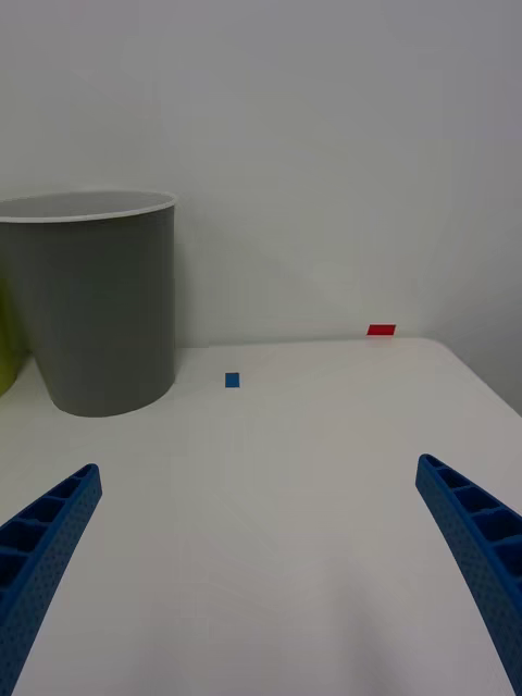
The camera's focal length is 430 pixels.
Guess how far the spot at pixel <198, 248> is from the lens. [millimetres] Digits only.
592

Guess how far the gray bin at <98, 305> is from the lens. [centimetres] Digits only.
42.0

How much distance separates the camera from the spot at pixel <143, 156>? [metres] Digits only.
0.530

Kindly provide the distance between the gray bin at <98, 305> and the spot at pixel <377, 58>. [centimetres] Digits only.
43.5

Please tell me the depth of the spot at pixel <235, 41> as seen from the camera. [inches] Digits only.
19.0

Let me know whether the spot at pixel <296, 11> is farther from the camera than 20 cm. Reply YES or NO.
YES.

